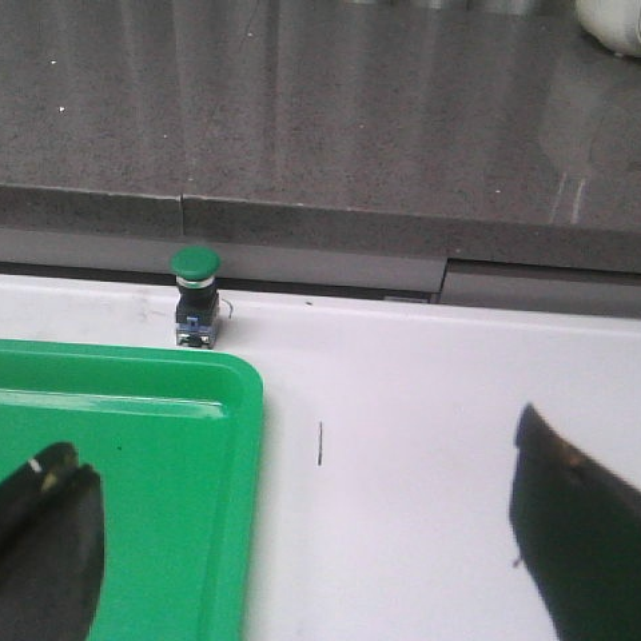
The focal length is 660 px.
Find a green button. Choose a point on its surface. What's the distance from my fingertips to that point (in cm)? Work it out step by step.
Where the fingertips would meet: at (305, 485), depth ~ 11.7 cm
Green button: at (192, 263), depth ~ 49.4 cm
Forward = object depth - fingertip depth = 49.4 - 11.7 = 37.7 cm
Right of the fingertips ~ -7.5 cm
Down from the fingertips ~ -6.3 cm
Total distance = sqrt(forward**2 + right**2 + down**2) = sqrt(37.7**2 + (-7.5)**2 + (-6.3)**2) = 39.0 cm
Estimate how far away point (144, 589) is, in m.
0.370
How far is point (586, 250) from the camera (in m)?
0.538
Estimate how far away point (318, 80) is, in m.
0.747
